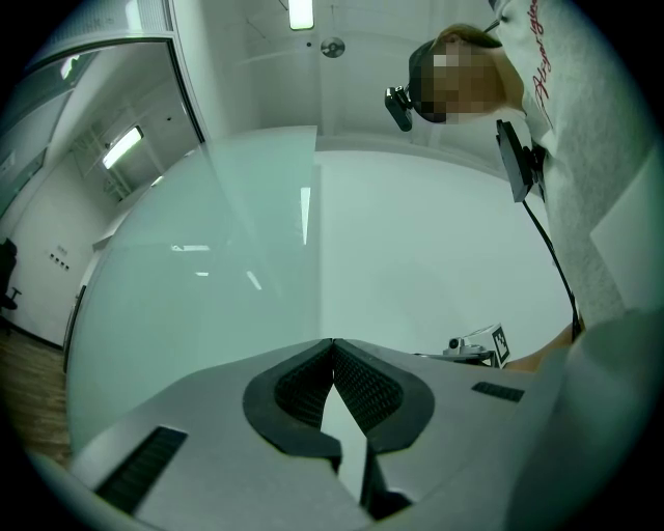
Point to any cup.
I'd need a view that shows the cup, and this one doesn't.
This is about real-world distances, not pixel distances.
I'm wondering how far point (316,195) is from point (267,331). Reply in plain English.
It's about 28.4 in.
